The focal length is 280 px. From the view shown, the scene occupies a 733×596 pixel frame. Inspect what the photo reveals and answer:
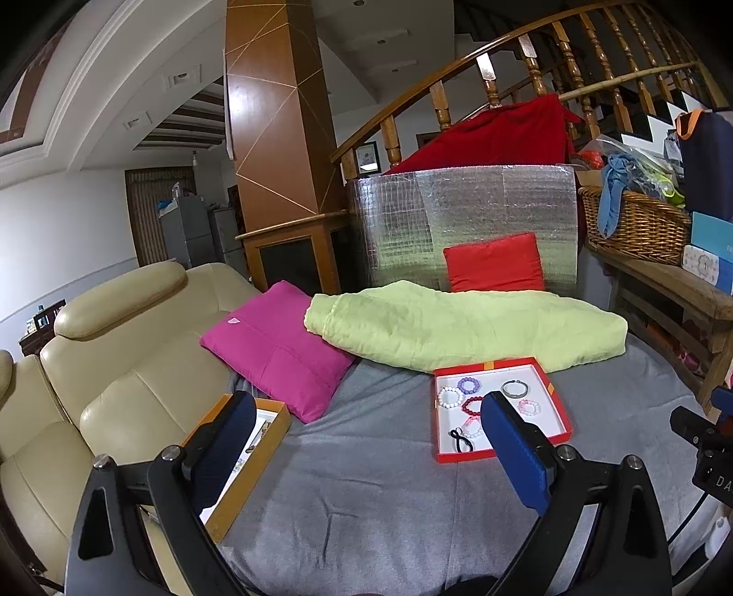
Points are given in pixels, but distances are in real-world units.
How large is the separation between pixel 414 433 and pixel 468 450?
119 millimetres

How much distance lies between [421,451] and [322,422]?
235 millimetres

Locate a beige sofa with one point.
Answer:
[115,367]

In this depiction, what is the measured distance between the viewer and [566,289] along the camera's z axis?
1.024m

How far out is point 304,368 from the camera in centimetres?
67.9

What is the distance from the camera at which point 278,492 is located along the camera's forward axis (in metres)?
0.437

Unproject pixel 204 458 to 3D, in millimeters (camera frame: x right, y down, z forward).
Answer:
(-52, 46, 70)

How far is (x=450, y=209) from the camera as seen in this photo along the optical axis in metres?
1.087

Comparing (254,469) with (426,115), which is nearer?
(254,469)

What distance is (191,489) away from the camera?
0.199 feet

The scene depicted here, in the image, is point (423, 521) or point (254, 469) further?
point (254, 469)

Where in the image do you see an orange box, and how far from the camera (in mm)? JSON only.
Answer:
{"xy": [270, 440], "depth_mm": 537}

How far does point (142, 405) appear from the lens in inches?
19.35

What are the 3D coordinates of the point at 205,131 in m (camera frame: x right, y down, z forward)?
(-2.585, -2.938, 3.260)

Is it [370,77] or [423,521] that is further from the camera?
[370,77]

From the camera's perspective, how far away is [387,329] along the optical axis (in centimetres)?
70.1

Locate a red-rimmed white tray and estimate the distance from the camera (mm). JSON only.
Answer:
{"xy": [557, 413], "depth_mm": 455}

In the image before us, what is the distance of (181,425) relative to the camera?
543 mm

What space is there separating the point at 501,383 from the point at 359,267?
34.51 inches

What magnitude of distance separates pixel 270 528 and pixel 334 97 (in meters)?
4.756
